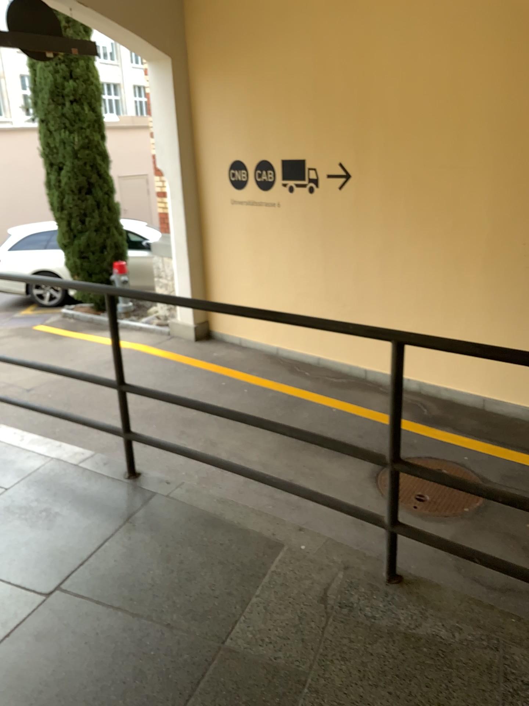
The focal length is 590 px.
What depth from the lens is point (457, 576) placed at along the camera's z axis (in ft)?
10.5

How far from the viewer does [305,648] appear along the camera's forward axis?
1851mm

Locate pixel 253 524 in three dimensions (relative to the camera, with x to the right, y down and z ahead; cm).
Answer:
(-4, 74, 246)

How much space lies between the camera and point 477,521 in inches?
152

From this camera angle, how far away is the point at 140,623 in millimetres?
1966

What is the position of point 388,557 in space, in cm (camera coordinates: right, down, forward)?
(44, 74, 208)

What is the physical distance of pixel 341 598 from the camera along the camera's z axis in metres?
2.04

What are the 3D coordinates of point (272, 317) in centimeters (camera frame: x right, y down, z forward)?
(4, -11, 224)

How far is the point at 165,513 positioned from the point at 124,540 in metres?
0.22

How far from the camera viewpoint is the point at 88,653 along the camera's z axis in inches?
73.2

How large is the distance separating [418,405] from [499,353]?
3.28 meters

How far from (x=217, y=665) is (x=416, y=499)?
2.50m

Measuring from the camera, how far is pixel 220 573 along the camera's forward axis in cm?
218

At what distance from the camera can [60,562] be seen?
227 cm

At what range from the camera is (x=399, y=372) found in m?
1.83

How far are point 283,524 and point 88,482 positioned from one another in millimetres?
979

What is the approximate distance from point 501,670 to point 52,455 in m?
2.27
